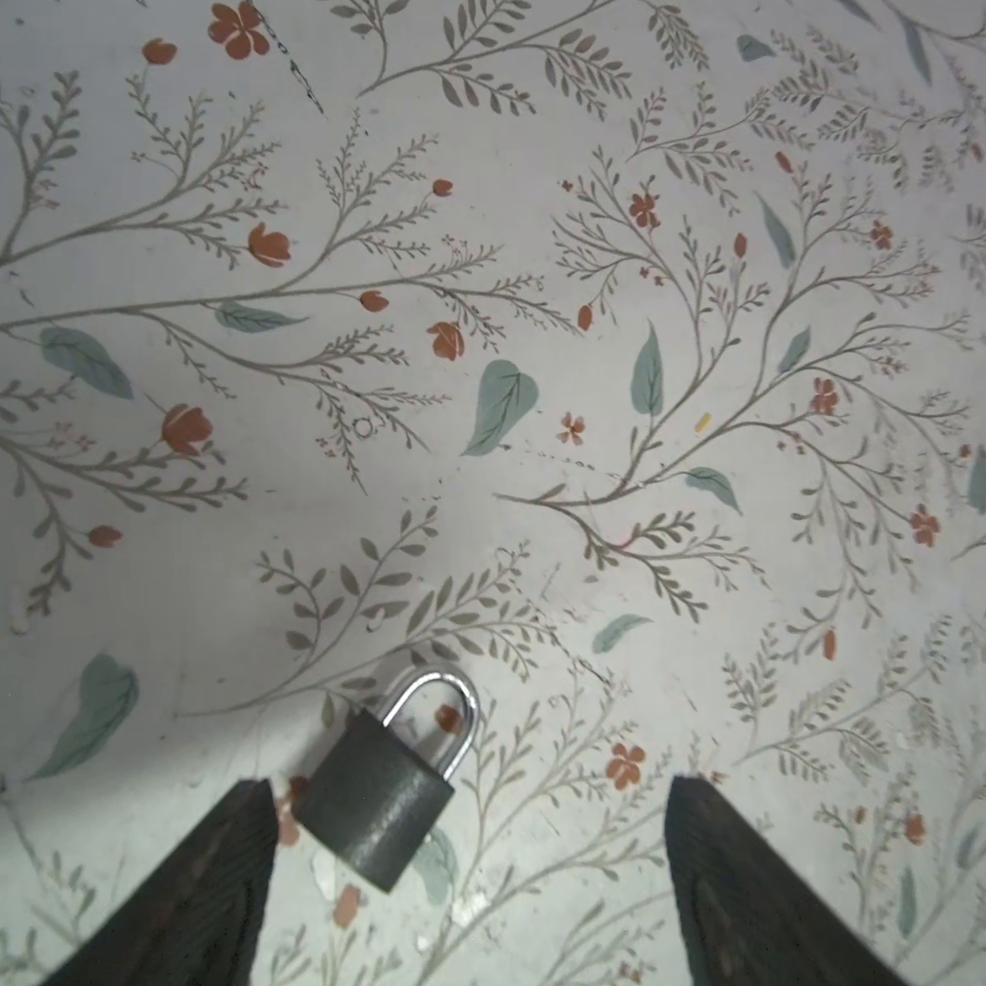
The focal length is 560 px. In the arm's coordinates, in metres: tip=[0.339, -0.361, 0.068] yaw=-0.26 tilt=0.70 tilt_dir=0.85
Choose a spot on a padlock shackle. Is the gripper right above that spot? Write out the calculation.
Padlock shackle: pixel (432, 672)
Going straight down, the gripper lands at: (392, 731)
Gap right in the picture ≈ 0.013 m
Gap up in the picture ≈ 0.012 m
Picture right, in the arm's axes = (cos(yaw), sin(yaw)) = (cos(-0.26), sin(-0.26)) = (0.966, -0.257)
Picture up, in the arm's axes = (-sin(yaw), cos(yaw)) = (0.257, 0.966)
Move = gap right × picture right + gap up × picture up = 0.013 × (0.966, -0.257) + 0.012 × (0.257, 0.966) = (0.016, 0.008) m
Goal = tip + move = (0.339, -0.361) + (0.016, 0.008) = (0.355, -0.353) m
Length of the move = √(0.016² + 0.008²) = 0.018 m
Lined up (within 0.02 m)? 0.018 < 0.02, so yes
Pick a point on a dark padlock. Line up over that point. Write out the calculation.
Dark padlock: pixel (376, 798)
Going straight down, the gripper lands at: (392, 731)
Gap right in the picture ≈ -0.003 m
Gap up in the picture ≈ -0.014 m
Picture right, in the arm's axes = (cos(yaw), sin(yaw)) = (cos(-0.26), sin(-0.26)) = (0.966, -0.257)
Picture up, in the arm's axes = (-sin(yaw), cos(yaw)) = (0.257, 0.966)
Move = gap right × picture right + gap up × picture up = -0.003 × (0.966, -0.257) + (-0.014) × (0.257, 0.966) = (-0.006, -0.013) m
Goal = tip + move = (0.339, -0.361) + (-0.006, -0.013) = (0.333, -0.374) m
Length of the move = √((-0.006)² + (-0.013)²) = 0.014 m
Lined up before the move (within 0.02 m)? 0.014 < 0.02, so yes
